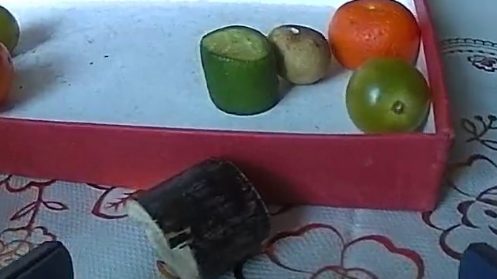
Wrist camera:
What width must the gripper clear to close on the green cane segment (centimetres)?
3.1cm
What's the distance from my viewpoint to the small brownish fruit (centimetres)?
26.2cm
